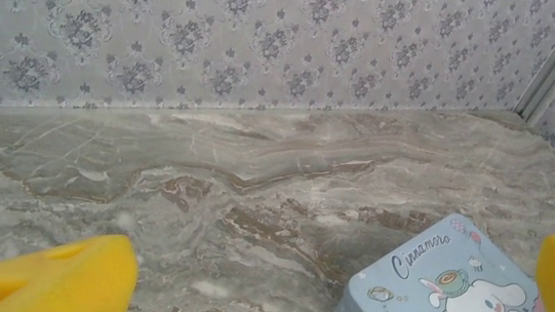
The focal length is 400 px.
1. Relative to the hand, does the pale blue tin box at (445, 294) fall on the left or right?
Right
2. 110 millimeters forward along the gripper axis — would that still leave it short of the pale blue tin box?
Yes
3. To have my jaws aim straight at the pale blue tin box, which way in my camera view: up or down?
Down
